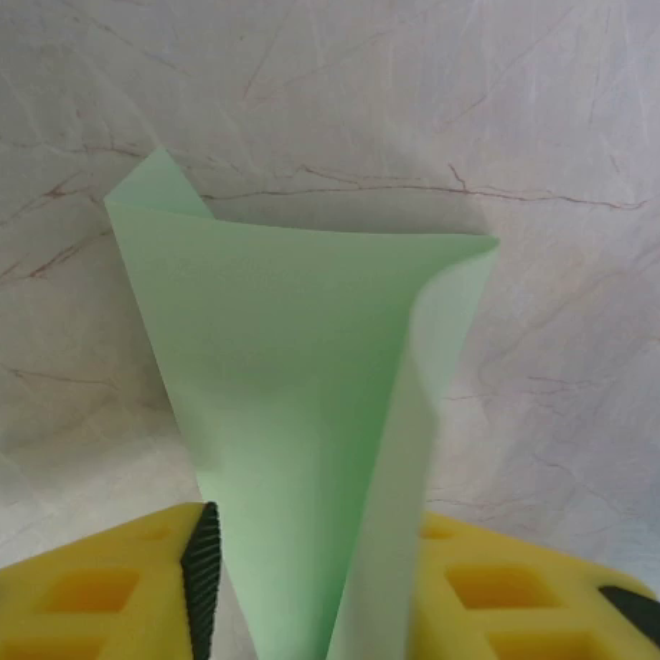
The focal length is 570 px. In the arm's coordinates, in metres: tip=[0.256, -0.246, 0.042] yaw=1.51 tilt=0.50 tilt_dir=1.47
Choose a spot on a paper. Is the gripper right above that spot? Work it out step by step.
Paper: at (309, 345)
Spot straight below the gripper: (238, 456)
Gap right in the image ≈ 0.015 m
Gap up in the image ≈ 0.021 m
Image right, in the arm's axes = (cos(yaw), sin(yaw)) = (cos(1.51), sin(1.51)) = (0.061, 0.998)
Image up, in the arm's axes = (-sin(yaw), cos(yaw)) = (-0.998, 0.061)
Move = gap right × image right + gap up × image up = 0.015 × (0.061, 0.998) + 0.021 × (-0.998, 0.061) = (-0.020, 0.016) m
Target = tip + move = (0.256, -0.246) + (-0.020, 0.016) = (0.236, -0.230) m
Length of the move = √((-0.020)² + 0.016²) = 0.026 m
Lined up (within 0.02 m)? 0.026 ≥ 0.02, so no
